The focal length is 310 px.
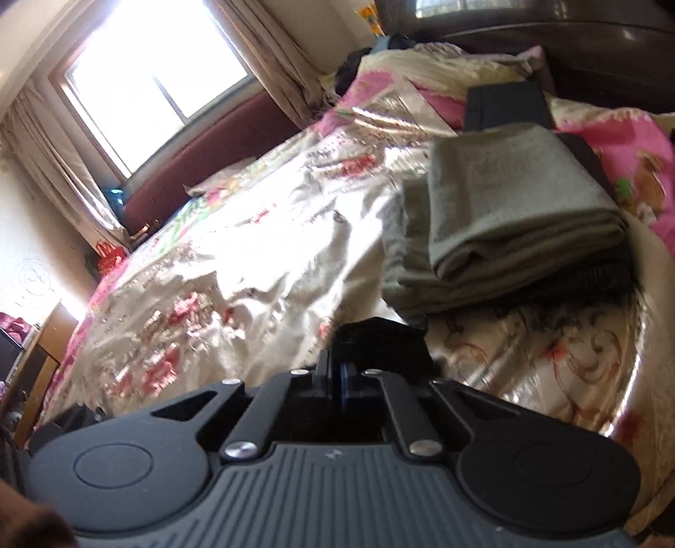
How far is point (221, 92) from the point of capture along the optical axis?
6.624ft

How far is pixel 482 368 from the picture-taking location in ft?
0.714

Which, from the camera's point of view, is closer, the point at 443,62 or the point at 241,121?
the point at 443,62

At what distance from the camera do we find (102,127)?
1.931 m

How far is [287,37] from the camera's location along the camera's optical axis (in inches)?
67.79

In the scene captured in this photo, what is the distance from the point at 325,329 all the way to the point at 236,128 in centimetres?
216.7

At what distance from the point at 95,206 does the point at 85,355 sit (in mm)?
1983

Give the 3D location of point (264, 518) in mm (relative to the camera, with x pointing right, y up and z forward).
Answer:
(-11, -37, 38)

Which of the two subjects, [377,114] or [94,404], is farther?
[377,114]

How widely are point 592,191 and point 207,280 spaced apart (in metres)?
0.652

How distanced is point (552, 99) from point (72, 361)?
166.7cm

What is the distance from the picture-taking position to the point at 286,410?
7.9cm

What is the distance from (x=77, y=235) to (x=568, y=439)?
330.5 centimetres

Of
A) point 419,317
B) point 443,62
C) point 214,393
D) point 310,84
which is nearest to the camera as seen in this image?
point 214,393

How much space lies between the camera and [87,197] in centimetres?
195.8

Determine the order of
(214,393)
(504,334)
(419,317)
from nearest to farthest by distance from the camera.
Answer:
(214,393) < (504,334) < (419,317)

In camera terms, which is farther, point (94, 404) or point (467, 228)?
point (94, 404)

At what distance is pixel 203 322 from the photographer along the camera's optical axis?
510 mm

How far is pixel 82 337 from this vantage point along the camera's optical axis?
101.0cm

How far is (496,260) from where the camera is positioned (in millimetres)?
221

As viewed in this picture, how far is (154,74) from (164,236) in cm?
175.6

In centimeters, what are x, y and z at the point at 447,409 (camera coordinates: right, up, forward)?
(3.0, -3.3, 7.3)

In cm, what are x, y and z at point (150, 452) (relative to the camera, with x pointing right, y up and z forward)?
(-3.8, -3.5, 5.0)
